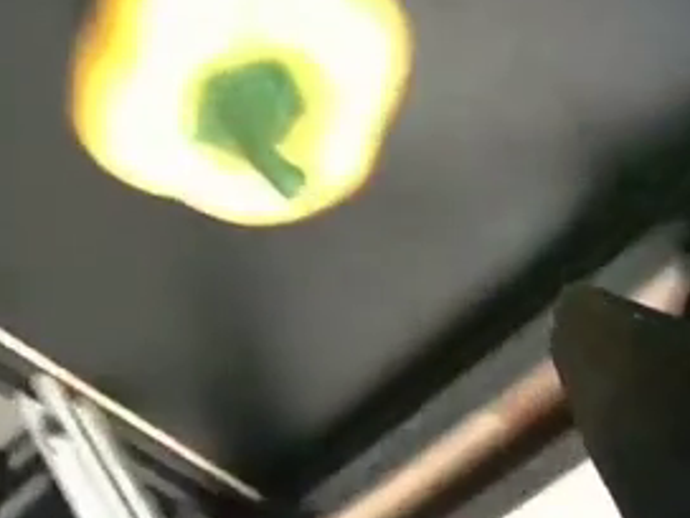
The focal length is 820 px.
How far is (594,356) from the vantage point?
10.4 centimetres

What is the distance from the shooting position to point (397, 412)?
0.336m

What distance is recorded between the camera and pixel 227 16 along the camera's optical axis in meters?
0.170

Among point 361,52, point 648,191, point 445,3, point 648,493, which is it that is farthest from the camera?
point 648,191

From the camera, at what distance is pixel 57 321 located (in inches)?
11.66

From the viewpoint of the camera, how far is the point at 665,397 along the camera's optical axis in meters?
0.092

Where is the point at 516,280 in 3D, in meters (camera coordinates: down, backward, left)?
(0.007, -0.313, -0.060)

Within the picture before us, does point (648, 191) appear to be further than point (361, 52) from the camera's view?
Yes

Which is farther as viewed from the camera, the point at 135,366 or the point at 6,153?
the point at 135,366

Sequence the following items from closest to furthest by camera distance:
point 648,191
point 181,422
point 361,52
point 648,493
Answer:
1. point 648,493
2. point 361,52
3. point 648,191
4. point 181,422

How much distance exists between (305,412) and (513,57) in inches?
6.23

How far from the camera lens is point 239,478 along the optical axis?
1.151ft

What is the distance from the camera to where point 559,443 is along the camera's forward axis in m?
0.328

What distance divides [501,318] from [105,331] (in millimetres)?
148

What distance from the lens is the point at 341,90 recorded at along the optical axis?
0.181 meters

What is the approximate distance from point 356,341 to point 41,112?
14.3 cm

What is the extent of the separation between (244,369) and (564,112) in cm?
14.7

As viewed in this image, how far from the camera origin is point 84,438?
287 millimetres

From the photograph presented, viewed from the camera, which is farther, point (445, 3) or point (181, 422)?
point (181, 422)

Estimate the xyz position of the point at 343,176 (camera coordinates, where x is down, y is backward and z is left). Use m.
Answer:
(-0.020, -0.195, 0.001)

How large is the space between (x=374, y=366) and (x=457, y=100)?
0.111m

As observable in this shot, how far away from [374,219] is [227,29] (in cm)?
12.9

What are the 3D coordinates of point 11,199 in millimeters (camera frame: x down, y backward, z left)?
(-20, -267, 114)
